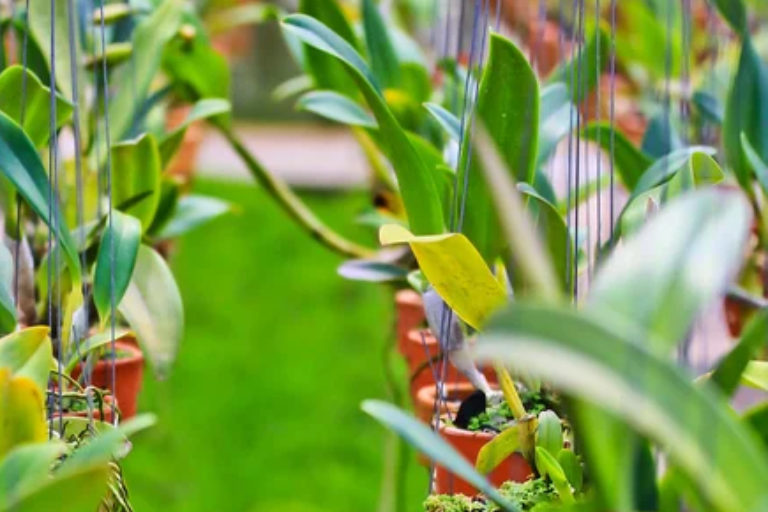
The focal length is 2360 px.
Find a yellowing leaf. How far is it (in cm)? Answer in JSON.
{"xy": [452, 272], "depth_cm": 207.3}
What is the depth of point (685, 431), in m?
1.384
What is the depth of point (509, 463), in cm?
215.5
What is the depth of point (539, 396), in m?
2.276
